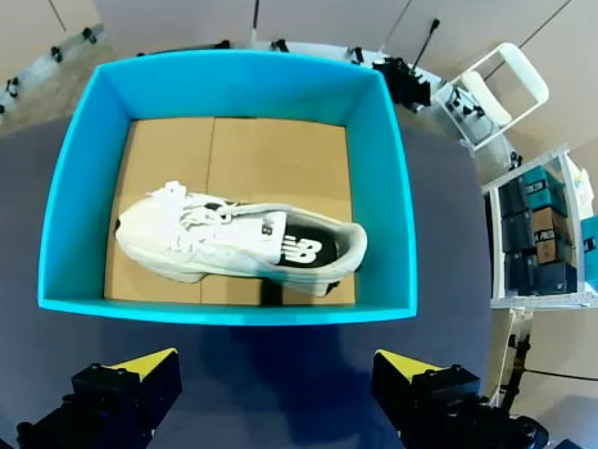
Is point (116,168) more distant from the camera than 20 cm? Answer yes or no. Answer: yes
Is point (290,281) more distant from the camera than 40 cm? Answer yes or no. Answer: no
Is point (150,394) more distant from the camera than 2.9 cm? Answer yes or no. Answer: yes
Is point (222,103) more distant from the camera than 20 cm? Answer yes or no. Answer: yes
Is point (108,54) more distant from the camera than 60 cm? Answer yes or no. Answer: yes
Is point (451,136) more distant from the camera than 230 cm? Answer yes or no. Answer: no
